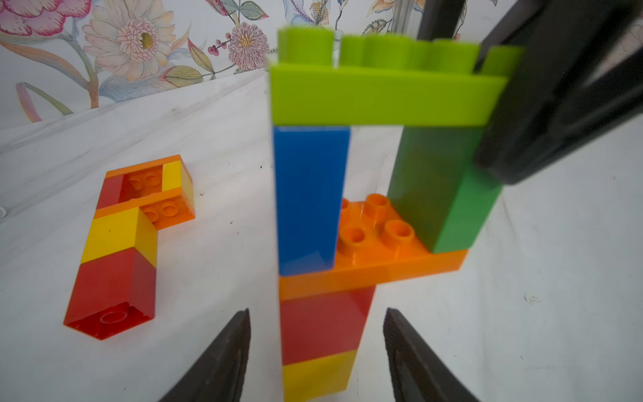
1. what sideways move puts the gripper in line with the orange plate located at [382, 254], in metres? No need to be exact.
Right by 0.02 metres.
